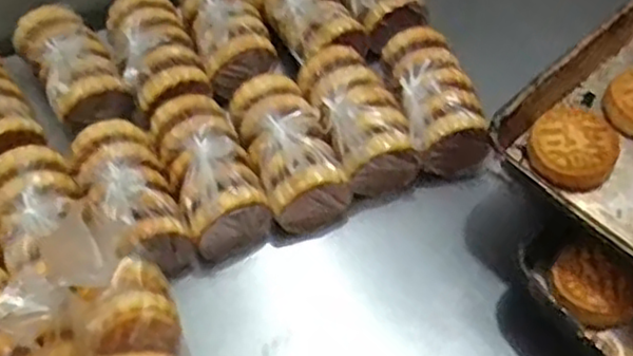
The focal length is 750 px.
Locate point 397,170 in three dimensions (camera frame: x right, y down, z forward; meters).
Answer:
(0.078, -0.007, 0.719)

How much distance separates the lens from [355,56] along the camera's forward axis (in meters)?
0.775

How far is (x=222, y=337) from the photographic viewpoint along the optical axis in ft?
2.186

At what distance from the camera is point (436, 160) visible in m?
0.746

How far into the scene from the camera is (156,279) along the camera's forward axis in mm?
636

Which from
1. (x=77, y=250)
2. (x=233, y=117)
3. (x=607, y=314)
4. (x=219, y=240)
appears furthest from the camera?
(x=233, y=117)

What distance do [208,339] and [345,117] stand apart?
0.241 meters

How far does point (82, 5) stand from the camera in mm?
882

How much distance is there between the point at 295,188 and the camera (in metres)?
0.680

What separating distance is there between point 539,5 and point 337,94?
42.0cm

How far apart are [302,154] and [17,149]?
26.5 centimetres

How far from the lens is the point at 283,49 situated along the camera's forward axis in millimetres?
849

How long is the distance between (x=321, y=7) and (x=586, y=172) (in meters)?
0.328

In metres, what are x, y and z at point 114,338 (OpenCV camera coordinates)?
(-0.156, 0.124, 0.583)

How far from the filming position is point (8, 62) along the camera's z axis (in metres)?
0.828

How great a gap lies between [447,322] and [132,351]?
27.8 cm

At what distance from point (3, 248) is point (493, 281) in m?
0.440

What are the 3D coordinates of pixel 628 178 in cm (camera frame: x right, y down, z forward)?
(27.7, 0.0, 66.2)

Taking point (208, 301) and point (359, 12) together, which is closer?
point (208, 301)

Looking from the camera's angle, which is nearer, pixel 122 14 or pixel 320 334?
pixel 320 334

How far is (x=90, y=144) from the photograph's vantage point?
0.705 metres

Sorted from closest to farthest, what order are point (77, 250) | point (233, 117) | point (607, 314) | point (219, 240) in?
point (77, 250) < point (607, 314) < point (219, 240) < point (233, 117)
